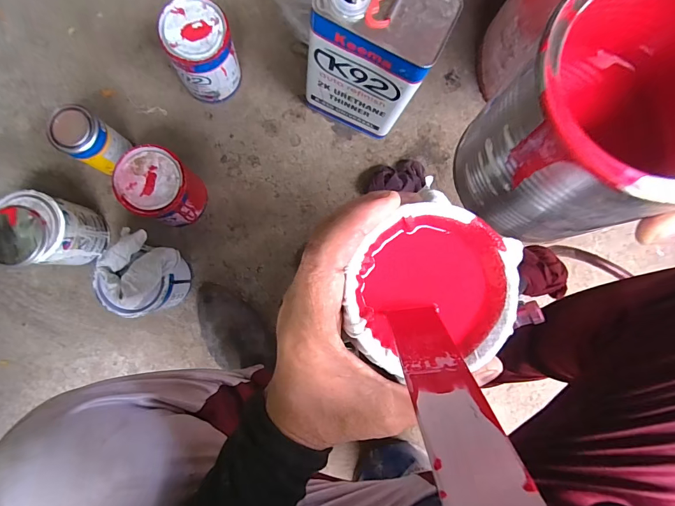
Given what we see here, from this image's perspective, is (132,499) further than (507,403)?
No

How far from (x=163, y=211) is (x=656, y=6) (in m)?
0.535

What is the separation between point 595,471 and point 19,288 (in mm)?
849

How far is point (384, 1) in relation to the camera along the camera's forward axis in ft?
1.486

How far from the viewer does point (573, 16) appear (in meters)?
0.151

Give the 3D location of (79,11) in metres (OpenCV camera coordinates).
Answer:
(-0.484, -0.453, 0.665)

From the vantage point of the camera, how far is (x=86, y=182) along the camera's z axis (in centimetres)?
65.1

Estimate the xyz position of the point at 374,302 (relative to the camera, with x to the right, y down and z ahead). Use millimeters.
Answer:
(17, 24, 178)

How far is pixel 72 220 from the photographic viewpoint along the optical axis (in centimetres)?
52.9

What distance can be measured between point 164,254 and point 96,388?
0.907ft

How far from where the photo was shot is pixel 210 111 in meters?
0.668

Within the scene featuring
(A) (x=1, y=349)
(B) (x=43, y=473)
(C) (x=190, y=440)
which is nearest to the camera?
(B) (x=43, y=473)

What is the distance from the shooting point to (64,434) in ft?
0.700

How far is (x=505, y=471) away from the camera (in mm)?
98

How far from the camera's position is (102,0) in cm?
66.8

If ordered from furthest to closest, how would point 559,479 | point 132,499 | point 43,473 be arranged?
point 559,479 > point 132,499 > point 43,473

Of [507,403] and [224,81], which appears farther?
[507,403]

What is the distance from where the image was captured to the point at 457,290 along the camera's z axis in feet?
0.600

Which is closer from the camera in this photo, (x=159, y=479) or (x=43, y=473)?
(x=43, y=473)

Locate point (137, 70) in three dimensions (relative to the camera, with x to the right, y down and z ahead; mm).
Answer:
(-372, -338, 662)

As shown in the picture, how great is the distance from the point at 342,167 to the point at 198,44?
0.304 m

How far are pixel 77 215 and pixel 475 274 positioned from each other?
601mm

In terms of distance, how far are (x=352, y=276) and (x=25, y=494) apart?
0.745 ft
